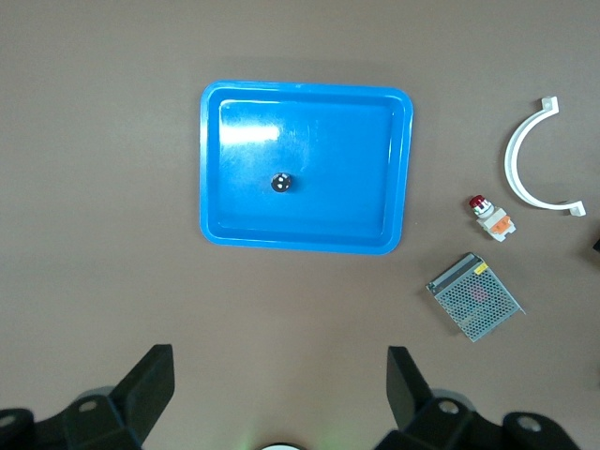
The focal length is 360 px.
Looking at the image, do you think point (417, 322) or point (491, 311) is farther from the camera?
point (417, 322)

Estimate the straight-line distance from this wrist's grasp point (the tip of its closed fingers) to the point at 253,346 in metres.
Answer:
0.54

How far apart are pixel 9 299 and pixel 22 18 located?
0.49 meters

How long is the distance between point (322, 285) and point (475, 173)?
31.9 cm

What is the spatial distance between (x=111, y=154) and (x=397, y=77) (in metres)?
0.49

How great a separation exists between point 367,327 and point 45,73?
2.298 ft

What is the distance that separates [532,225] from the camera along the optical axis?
23.93 inches

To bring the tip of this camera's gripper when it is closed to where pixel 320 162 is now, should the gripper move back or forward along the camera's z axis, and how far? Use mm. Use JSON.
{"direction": "forward", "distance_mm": 442}

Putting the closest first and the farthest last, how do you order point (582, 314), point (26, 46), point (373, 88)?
1. point (373, 88)
2. point (26, 46)
3. point (582, 314)

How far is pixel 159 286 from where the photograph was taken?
65.7 cm

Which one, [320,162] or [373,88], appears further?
[320,162]

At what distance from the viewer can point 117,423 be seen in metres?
0.10

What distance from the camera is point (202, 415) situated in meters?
0.70

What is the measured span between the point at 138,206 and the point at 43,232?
18.5cm

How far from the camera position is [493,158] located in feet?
1.94

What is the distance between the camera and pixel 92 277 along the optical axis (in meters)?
0.66

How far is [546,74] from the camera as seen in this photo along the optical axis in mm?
565

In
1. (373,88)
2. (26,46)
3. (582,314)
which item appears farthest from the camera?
(582,314)

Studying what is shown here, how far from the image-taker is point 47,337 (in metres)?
0.69

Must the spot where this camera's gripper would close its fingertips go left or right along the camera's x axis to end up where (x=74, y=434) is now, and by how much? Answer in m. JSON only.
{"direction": "left", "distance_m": 0.048}

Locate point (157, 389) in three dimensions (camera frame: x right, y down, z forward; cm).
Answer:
(-5.4, 6.0, 13.5)

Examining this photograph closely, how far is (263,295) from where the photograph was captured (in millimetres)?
652

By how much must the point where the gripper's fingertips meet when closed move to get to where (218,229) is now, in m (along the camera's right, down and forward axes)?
(-0.133, -0.062, 0.456)

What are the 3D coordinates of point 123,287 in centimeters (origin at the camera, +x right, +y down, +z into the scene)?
(-32.8, 10.7, 66.0)

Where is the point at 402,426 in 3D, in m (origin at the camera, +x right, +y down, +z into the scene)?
(0.024, 0.048, 0.089)

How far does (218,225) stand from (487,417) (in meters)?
0.61

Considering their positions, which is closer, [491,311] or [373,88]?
[373,88]
